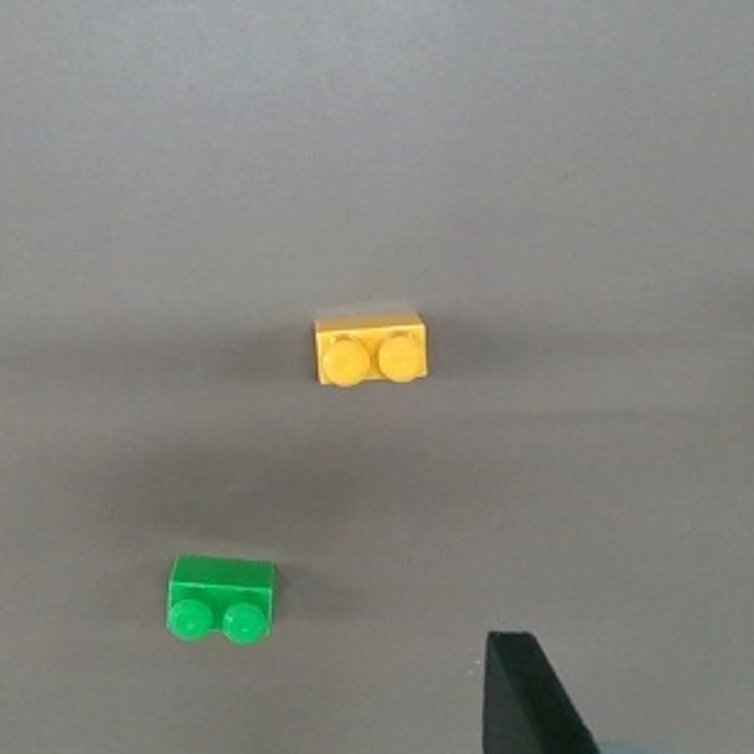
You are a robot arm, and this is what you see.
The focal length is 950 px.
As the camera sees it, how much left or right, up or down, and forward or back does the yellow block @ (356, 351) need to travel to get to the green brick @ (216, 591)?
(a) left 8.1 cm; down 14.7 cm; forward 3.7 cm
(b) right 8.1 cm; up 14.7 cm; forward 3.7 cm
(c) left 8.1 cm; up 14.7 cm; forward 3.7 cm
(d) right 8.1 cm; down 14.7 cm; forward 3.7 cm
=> (a)
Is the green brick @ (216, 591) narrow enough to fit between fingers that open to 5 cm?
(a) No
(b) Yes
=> (a)
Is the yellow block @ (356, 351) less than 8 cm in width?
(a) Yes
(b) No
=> (a)
